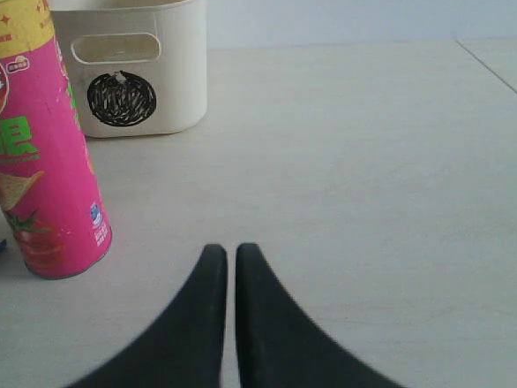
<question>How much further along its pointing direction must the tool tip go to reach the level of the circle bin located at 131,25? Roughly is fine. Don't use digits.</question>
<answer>thirty centimetres</answer>
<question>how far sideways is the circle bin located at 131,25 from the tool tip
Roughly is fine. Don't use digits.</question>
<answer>nine centimetres to the left</answer>
